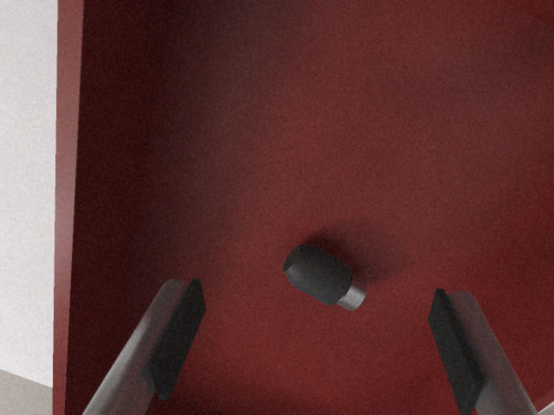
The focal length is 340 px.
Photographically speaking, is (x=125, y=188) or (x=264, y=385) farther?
(x=264, y=385)

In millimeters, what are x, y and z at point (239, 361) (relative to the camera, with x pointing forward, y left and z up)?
(220, 23, -99)

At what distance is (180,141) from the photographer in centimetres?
15.1

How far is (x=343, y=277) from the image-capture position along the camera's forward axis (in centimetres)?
15.4

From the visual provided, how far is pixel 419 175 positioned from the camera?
14.2 cm

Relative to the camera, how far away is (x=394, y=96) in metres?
0.128

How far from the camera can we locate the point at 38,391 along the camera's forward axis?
0.887 feet

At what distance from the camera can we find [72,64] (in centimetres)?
9.0

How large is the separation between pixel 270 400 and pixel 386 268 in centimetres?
13.8

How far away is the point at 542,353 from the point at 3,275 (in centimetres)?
28.2

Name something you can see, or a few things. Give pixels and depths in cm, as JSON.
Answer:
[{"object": "bin", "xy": [367, 173], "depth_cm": 14.6}, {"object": "plug", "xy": [325, 277], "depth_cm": 15.2}]

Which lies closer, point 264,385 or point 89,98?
point 89,98

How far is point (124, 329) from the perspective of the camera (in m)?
0.218

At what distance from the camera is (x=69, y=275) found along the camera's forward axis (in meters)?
0.128

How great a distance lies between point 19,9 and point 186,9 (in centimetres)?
6.6

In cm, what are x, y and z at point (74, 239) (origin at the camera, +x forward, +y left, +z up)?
(12.1, 6.7, -1.1)

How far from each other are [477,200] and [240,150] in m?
0.108
